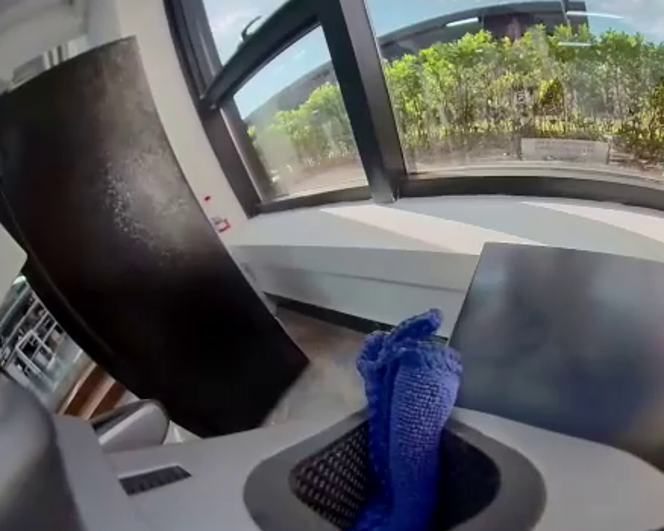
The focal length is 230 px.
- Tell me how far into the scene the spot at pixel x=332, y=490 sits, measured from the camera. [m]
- 0.062 m
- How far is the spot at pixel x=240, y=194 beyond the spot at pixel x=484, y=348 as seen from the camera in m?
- 1.174 m
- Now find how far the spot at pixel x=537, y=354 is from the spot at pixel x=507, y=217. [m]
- 0.416 m
